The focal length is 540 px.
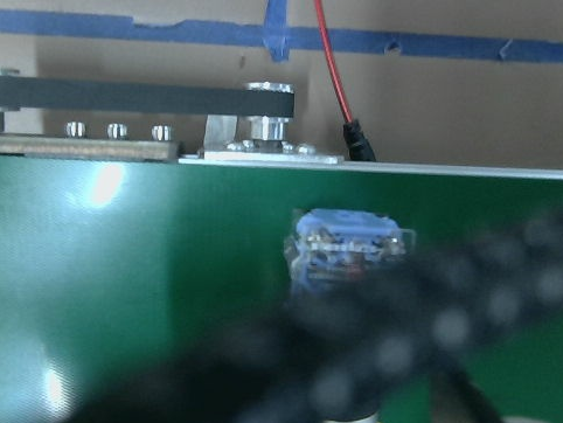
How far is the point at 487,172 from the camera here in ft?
0.610

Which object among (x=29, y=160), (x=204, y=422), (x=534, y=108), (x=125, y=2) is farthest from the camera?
(x=534, y=108)

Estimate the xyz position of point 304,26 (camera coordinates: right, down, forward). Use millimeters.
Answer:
(10, -82, 237)

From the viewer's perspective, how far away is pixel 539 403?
201 mm

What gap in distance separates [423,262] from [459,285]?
0.040 feet

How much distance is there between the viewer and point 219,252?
0.587 ft

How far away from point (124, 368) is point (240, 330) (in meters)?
0.065

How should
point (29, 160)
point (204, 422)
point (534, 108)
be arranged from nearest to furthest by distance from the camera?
point (204, 422) < point (29, 160) < point (534, 108)

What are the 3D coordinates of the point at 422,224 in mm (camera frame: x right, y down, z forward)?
(47, 4, 184)

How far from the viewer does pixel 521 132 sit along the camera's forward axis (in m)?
0.254

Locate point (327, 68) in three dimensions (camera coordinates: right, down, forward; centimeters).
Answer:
(2.1, -6.4, 24.1)

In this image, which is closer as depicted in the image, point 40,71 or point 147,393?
point 147,393

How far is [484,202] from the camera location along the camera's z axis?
0.604 ft

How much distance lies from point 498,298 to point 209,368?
0.258 feet

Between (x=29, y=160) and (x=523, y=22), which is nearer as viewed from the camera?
(x=29, y=160)

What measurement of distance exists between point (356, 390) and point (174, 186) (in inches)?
3.31

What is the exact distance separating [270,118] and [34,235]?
0.301 ft

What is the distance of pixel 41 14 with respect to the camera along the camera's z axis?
0.743 ft

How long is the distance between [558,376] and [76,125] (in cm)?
19.0

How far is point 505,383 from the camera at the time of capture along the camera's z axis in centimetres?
19.8

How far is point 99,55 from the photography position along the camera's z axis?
0.232 m

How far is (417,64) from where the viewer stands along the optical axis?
9.61 inches

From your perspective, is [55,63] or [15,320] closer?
[15,320]
